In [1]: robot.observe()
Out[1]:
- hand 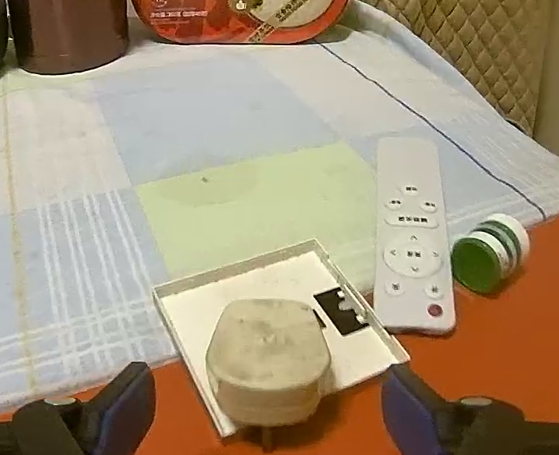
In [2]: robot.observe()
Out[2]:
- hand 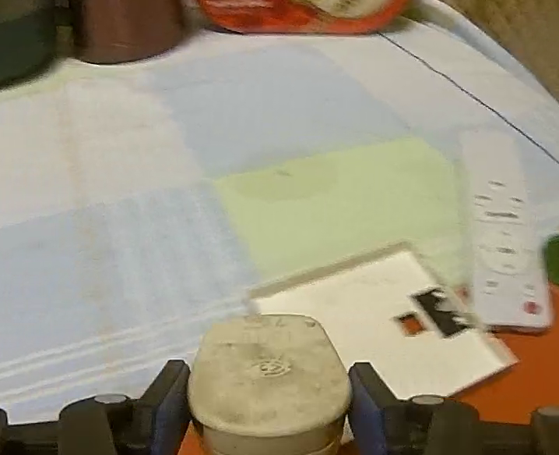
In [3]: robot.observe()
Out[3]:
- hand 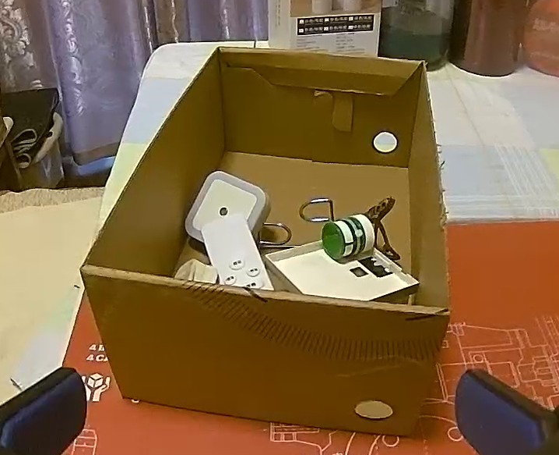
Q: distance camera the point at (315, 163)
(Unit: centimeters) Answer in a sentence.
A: From where the picture was taken, the point at (315, 163) is about 63.5 cm away.
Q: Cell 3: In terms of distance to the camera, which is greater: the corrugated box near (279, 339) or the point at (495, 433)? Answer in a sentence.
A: Between the corrugated box near (279, 339) and the point at (495, 433), the greater distance from the camera belongs to the corrugated box near (279, 339).
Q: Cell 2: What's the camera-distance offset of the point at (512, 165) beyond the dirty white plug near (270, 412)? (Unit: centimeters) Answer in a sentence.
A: How much farther the point at (512, 165) is than the dirty white plug near (270, 412) from the camera: 18.9 cm.
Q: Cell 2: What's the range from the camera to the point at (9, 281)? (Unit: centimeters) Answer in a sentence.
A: The range from the camera to the point at (9, 281) is 27.1 cm.
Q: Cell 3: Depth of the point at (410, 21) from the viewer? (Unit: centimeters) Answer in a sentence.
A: The point at (410, 21) appears at a camera distance of 77.2 cm.
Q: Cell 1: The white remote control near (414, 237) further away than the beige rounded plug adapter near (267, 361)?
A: Yes.
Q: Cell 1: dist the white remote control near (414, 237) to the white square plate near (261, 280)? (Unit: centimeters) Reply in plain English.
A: Straight-line distance, the white remote control near (414, 237) to the white square plate near (261, 280): 8.2 cm.
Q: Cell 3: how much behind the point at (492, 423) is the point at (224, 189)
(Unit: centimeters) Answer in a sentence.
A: The extra depth of the point at (224, 189) over the point at (492, 423) is 40.3 cm.
